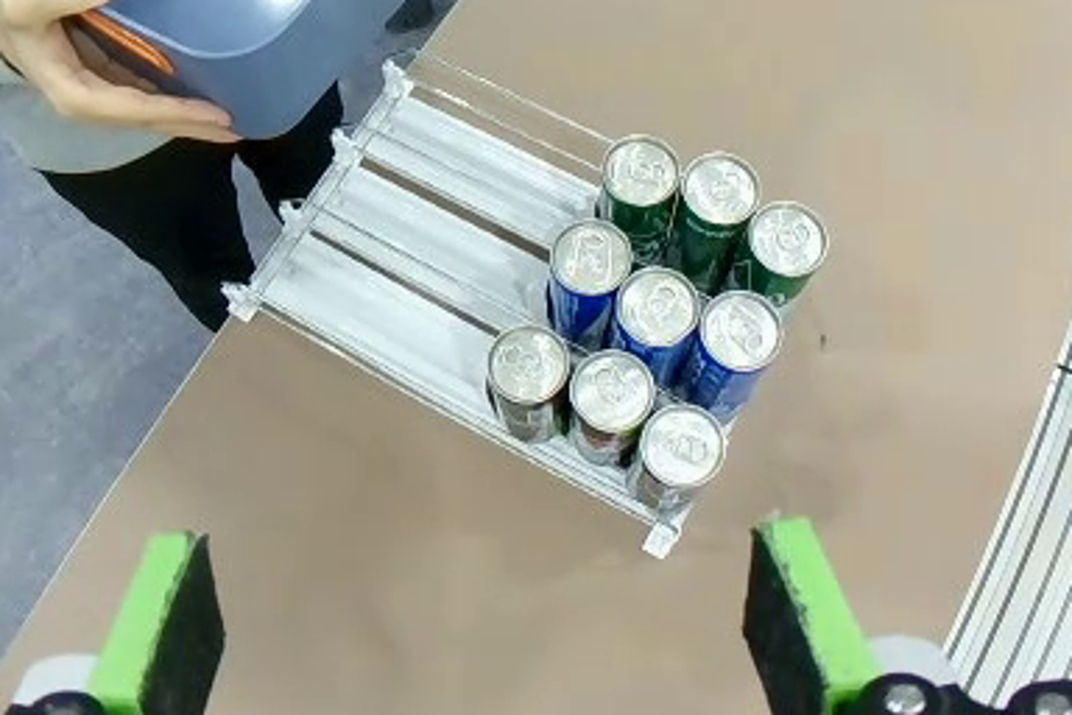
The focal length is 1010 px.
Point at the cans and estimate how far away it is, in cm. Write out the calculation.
Pixel: (657, 317)
Endpoints: (620, 290), (691, 349)
Apparent size = sqrt((691 - 620)**2 + (349 - 290)**2) = 92 px
Actual size ~ 5.6 cm
Depth = focal length * actual size / apparent size = 1010 * 5.6 / 92 = 61.5 cm
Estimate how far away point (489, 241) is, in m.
0.779
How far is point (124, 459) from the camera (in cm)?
163.7
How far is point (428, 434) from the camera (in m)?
0.724
